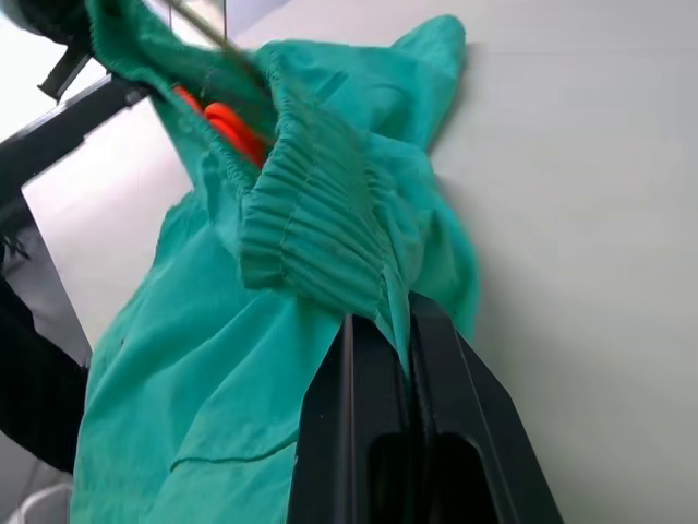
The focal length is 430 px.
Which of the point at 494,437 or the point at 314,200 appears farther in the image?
the point at 314,200

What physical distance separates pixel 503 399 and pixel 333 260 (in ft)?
0.13

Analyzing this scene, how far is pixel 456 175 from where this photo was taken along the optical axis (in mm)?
231

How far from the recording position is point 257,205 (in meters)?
0.09

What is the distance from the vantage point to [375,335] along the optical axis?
0.232ft

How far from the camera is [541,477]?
0.184 ft

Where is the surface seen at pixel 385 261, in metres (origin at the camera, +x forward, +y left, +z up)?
(0.086, -0.008, 0.000)

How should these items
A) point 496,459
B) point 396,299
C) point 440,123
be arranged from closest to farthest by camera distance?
1. point 496,459
2. point 396,299
3. point 440,123

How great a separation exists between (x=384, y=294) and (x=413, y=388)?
0.02m

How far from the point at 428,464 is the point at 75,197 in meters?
0.56

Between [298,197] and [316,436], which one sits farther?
[298,197]

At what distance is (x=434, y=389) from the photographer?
63mm

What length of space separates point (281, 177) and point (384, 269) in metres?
0.03

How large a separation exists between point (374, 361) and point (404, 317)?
0.038 ft

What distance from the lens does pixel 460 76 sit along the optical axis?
0.949ft

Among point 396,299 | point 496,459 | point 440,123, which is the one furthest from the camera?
point 440,123

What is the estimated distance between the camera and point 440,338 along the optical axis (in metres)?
0.07

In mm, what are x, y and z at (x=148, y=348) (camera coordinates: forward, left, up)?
(174, 79, -35)

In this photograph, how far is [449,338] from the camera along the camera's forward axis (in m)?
0.07

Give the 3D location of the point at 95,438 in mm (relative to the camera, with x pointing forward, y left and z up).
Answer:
(161, 93, -67)

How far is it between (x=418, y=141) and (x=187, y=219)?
139 millimetres

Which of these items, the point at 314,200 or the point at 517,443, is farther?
the point at 314,200

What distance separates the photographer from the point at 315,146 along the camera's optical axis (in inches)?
4.10
